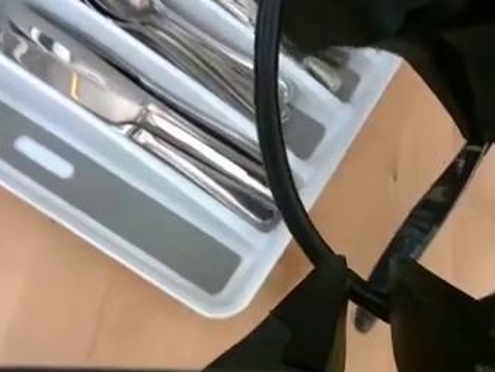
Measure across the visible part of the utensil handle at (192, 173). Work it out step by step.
Actual size ≈ 11.5 cm
Endpoints: (128, 134), (274, 222)
Apparent size = √((274 - 128)² + (222 - 134)²) = 170 px
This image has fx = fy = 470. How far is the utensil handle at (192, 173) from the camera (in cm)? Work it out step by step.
Distance = focal length × actual size / apparent size = 470 × 11.5 / 170 = 31.8 cm
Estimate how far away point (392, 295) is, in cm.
9.6
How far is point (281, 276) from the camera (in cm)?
32.5
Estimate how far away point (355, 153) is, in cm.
37.0
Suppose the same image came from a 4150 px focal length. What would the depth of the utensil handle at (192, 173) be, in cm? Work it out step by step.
Distance = focal length × actual size / apparent size = 4150 × 11.5 / 170 = 280.7 cm
